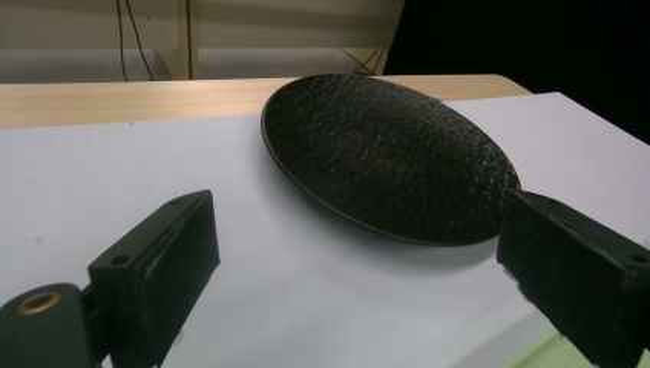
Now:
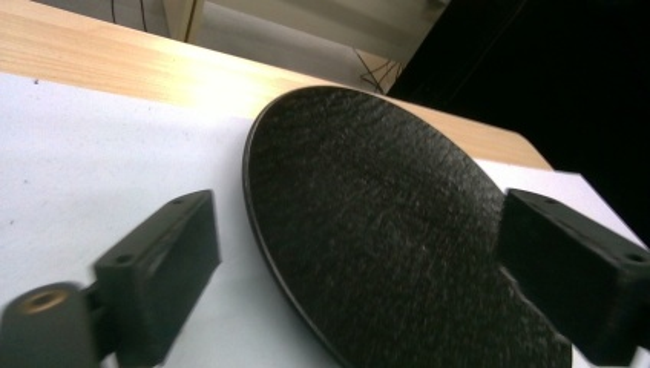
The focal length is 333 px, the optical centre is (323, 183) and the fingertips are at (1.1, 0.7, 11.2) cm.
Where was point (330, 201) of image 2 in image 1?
[326, 148]
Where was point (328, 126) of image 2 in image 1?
[315, 103]
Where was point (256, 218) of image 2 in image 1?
[278, 160]
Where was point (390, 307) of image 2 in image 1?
[379, 198]
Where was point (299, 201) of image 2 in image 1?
[304, 150]
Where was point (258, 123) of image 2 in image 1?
[265, 110]
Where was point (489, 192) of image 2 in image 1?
[456, 119]
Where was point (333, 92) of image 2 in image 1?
[313, 80]
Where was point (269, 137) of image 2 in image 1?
[274, 117]
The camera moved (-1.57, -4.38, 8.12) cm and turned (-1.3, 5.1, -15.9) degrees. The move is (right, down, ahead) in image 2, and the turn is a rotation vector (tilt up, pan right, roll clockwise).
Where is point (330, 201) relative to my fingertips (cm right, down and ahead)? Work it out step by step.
Same point in image 1: (326, 148)
Lens distortion: small
With the camera's turn undone = (326, 148) rotated by (1.3, -5.1, 15.9) degrees = (307, 138)
Parallax in y = 138 - 201 = -63 px
Pixels from centre = 138 - 183 = -45 px
Depth = (focal length * move down - pixels from centre * move ahead) / parallax = (333 * (-4.38) - (-45) * 8.12) / (-63) = (-1458.54 - (-365.4)) / (-63) = -1093.14 / (-63) = 17.4 cm
Right of the camera = (x - centre x) * depth / focal length = (330 - 323) * 17.4 / 333 = 0.4 cm
Down from the camera = (y - centre y) * depth / focal length = (201 - 183) * 17.4 / 333 = 0.9 cm
From the fingertips = (right, down, depth) - fingertips = (0.4, 0.9, 17.4) - (1.1, 0.7, 11.2) = (-0.7, 0.2, 6.2) cm
Is that point where the fingertips would close? no
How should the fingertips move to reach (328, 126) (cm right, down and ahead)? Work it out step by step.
Same point in image 1: (315, 103)
Lens distortion: small
With the camera's turn undone = (315, 103) rotated by (1.3, -5.1, 15.9) degrees = (309, 92)
Parallax in y = 92 - 126 = -34 px
Pixels from centre = 92 - 183 = -91 px
Depth = (focal length * move down - pixels from centre * move ahead) / parallax = (333 * (-4.38) - (-91) * 8.12) / (-34) = (-1458.54 - (-738.92)) / (-34) = -719.62 / (-34) = 21.2 cm
Right of the camera = (x - centre x) * depth / focal length = (328 - 323) * 21.2 / 333 = 0.3 cm
Down from the camera = (y - centre y) * depth / focal length = (126 - 183) * 21.2 / 333 = -3.6 cm
From the fingertips = (right, down, depth) - fingertips = (0.3, -3.6, 21.2) - (1.1, 0.7, 11.2) = (-0.8, -4.3, 10.0) cm
Is that point where the fingertips would close? no
